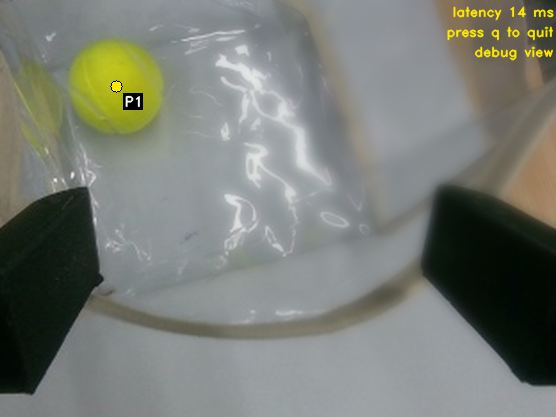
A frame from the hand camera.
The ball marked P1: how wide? 0.068 m wide.
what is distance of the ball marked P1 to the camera I'd estimate 0.277 m.
